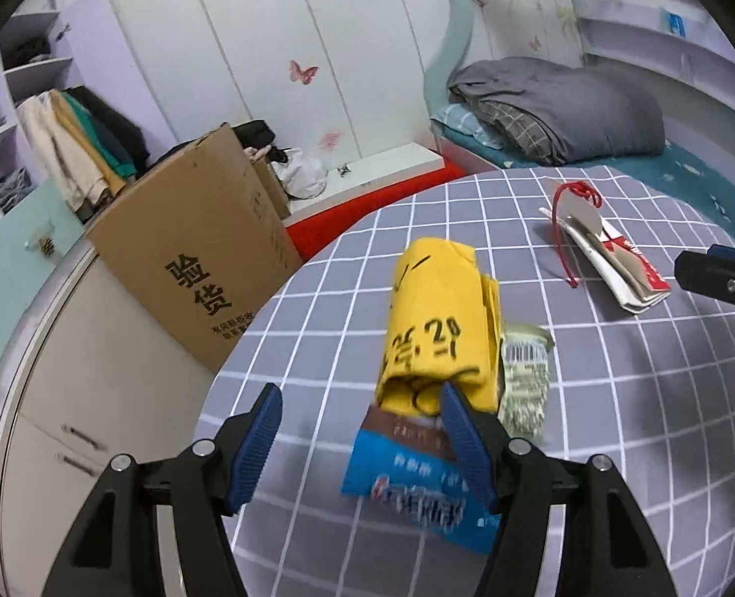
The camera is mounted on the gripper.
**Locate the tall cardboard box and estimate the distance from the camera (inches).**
(195, 257), 27.3 inches

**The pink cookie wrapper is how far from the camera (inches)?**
no pink cookie wrapper in view

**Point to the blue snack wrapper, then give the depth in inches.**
(417, 493), 4.2 inches

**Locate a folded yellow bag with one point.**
(431, 326)

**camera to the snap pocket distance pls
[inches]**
not found

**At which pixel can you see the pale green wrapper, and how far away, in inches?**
(525, 380), 5.4 inches

